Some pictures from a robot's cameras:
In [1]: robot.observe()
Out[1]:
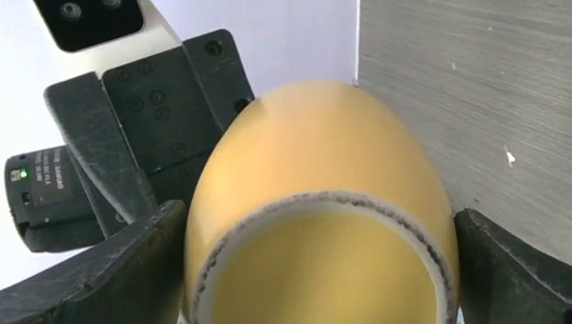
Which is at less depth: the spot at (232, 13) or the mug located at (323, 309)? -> The mug located at (323, 309).
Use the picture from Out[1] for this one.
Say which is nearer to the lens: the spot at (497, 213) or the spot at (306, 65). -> The spot at (497, 213).
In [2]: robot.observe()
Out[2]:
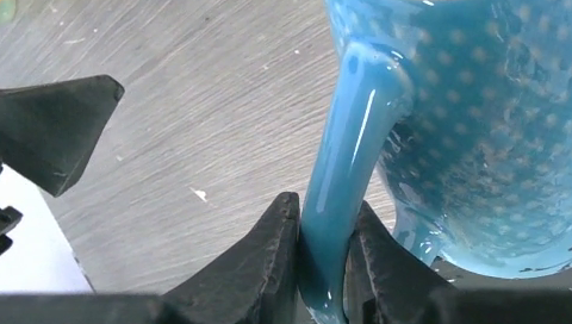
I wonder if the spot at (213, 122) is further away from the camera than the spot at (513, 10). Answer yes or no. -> Yes.
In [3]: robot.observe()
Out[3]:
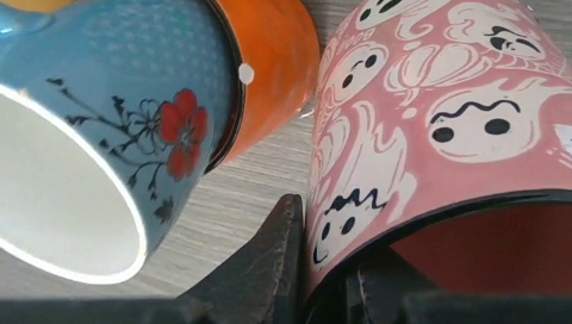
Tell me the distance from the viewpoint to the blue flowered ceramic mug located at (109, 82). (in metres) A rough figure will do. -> 0.14 m.
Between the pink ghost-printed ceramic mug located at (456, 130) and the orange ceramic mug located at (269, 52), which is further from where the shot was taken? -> The orange ceramic mug.
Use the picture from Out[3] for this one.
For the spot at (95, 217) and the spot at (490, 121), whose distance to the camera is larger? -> The spot at (95, 217).
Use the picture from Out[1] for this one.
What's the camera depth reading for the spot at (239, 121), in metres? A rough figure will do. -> 0.15 m.
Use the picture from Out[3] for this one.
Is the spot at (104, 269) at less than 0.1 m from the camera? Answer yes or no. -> No.
